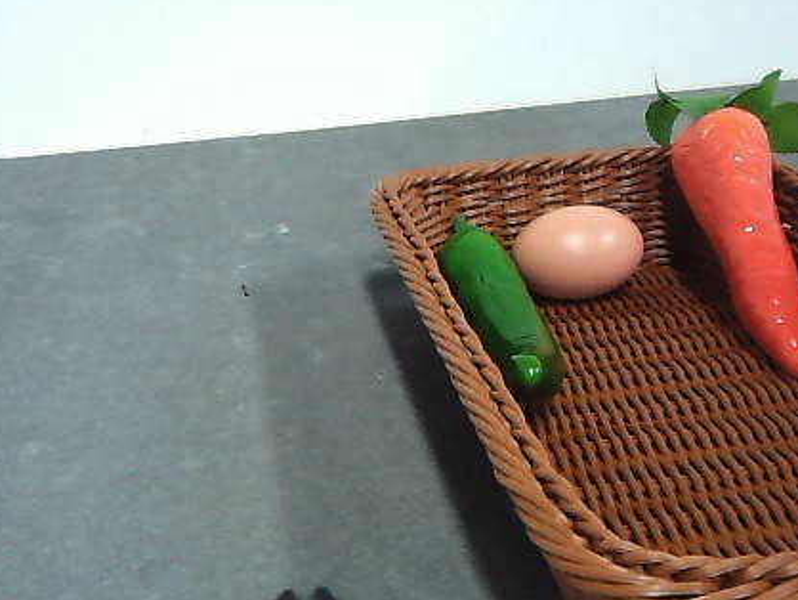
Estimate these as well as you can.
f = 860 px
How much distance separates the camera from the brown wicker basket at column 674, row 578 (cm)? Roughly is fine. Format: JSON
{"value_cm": 20}
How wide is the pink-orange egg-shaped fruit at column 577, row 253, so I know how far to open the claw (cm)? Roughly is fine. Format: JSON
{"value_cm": 6}
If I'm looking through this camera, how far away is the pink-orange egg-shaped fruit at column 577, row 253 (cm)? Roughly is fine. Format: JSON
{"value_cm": 40}
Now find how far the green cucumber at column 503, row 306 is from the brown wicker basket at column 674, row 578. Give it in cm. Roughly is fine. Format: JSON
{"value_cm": 18}
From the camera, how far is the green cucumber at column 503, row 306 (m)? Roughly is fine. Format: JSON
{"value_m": 0.36}
